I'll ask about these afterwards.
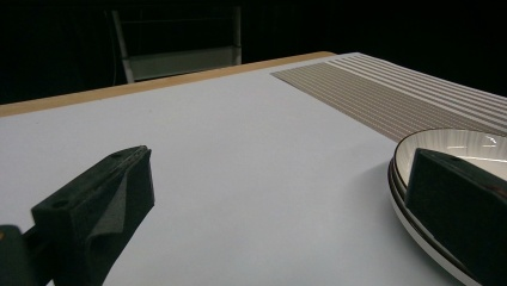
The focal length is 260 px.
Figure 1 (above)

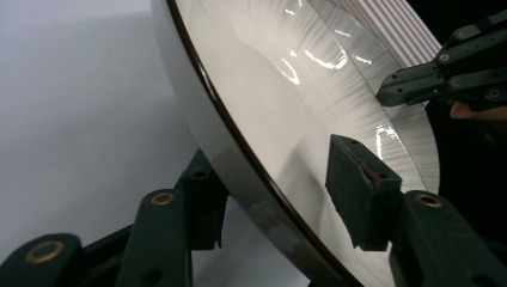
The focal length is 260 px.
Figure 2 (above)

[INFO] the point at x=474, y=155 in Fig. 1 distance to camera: 26.2 centimetres
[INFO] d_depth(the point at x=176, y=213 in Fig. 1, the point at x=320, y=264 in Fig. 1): 3.3 centimetres
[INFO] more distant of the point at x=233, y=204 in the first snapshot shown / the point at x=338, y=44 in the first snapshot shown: The point at x=338, y=44 in the first snapshot shown
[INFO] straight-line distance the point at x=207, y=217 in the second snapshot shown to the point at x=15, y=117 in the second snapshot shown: 10.2 centimetres
